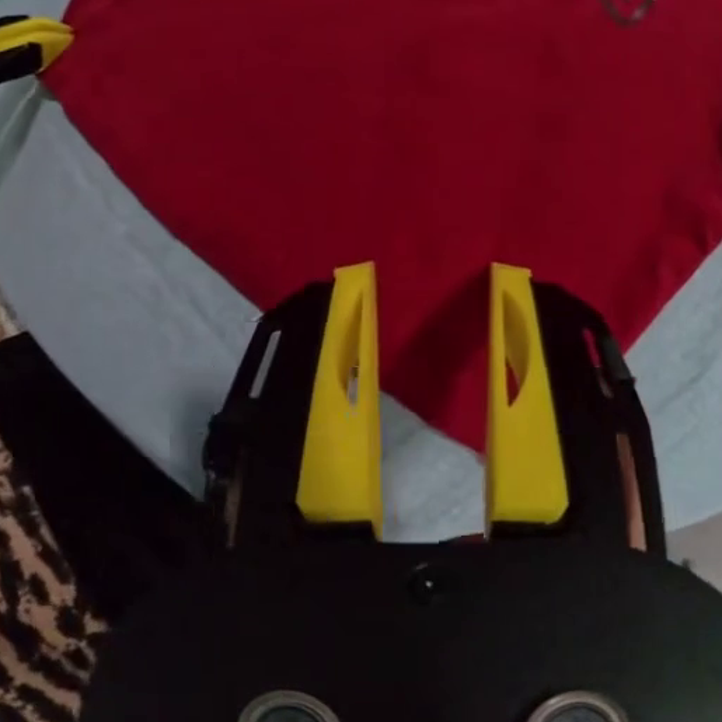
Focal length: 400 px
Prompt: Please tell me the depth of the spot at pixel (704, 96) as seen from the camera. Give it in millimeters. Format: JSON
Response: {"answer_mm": 156}

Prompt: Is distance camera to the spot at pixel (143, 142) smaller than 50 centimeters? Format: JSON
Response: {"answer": true}

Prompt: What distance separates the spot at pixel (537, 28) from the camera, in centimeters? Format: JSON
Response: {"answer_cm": 17.8}

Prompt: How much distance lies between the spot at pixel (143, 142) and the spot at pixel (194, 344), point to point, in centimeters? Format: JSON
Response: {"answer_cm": 17.8}

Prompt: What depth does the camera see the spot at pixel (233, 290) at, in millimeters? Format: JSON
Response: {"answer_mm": 309}

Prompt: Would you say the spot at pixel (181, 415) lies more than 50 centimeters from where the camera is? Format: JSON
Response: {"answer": false}

